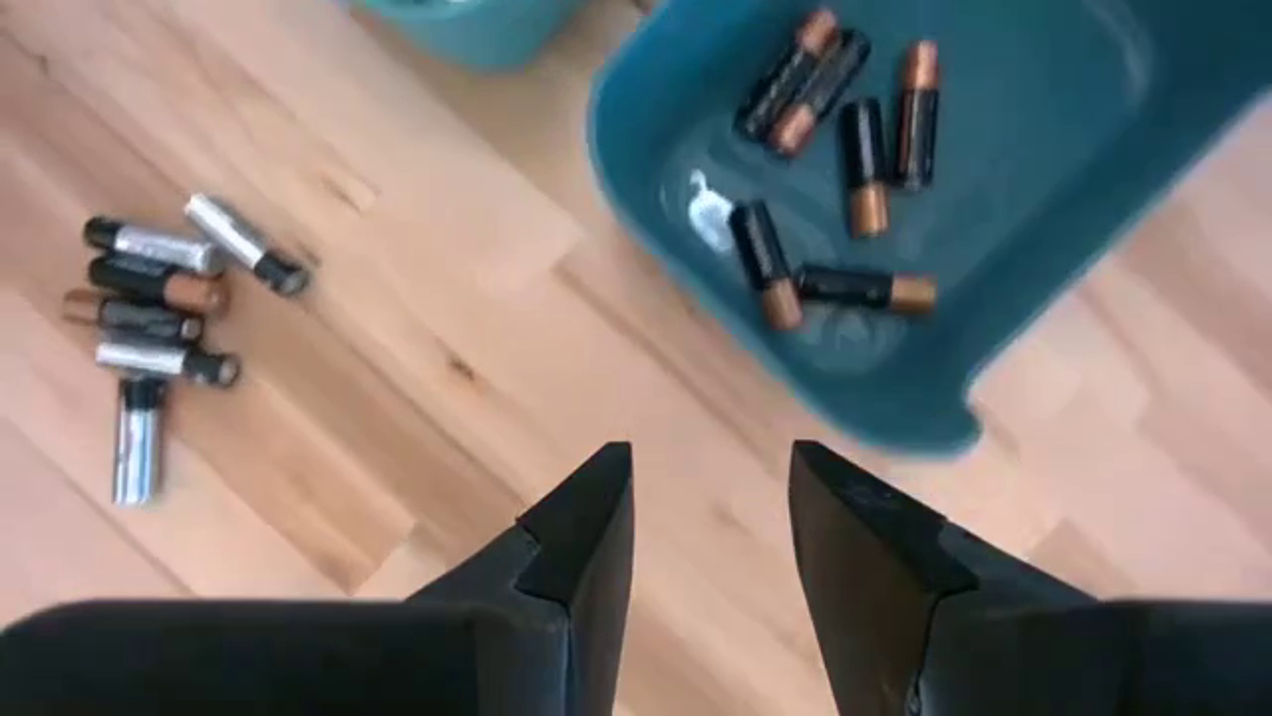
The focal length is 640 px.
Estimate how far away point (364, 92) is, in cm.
25.2
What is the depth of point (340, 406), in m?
0.257
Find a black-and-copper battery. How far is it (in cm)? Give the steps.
Pixel: (752, 227)
Endpoints: (744, 203), (786, 328)
Size in pixels = √((786 − 744)² + (328 − 203)²) = 132 px
Physical size ≈ 4.9 cm
Depth = focal length × physical size ÷ size in pixels = 640 × 4.9 ÷ 132 = 23.8 cm
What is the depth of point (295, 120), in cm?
25.3
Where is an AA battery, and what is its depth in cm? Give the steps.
Pixel: (227, 229)
Endpoints: (190, 199), (300, 289)
Size in pixels = √((300 − 190)² + (289 − 199)²) = 142 px
Physical size ≈ 5.3 cm
Depth = focal length × physical size ÷ size in pixels = 640 × 5.3 ÷ 142 = 23.9 cm
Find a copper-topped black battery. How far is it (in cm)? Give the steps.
Pixel: (921, 70)
Endpoints: (912, 188), (923, 41)
Size in pixels = √((923 − 912)² + (188 − 41)²) = 147 px
Physical size ≈ 5.2 cm
Depth = focal length × physical size ÷ size in pixels = 640 × 5.2 ÷ 147 = 22.6 cm
